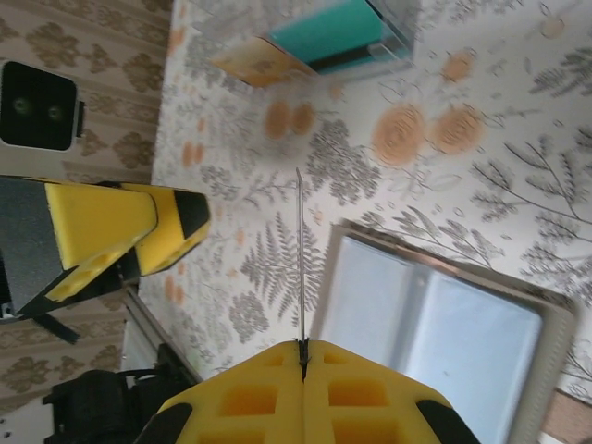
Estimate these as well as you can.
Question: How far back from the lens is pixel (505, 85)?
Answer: 19.3 centimetres

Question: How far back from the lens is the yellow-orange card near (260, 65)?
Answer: 32.4 centimetres

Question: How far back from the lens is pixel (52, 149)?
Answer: 19.9 centimetres

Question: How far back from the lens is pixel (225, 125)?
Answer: 43.6 centimetres

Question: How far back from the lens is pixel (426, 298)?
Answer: 21.2 centimetres

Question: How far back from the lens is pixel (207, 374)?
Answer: 43.8 centimetres

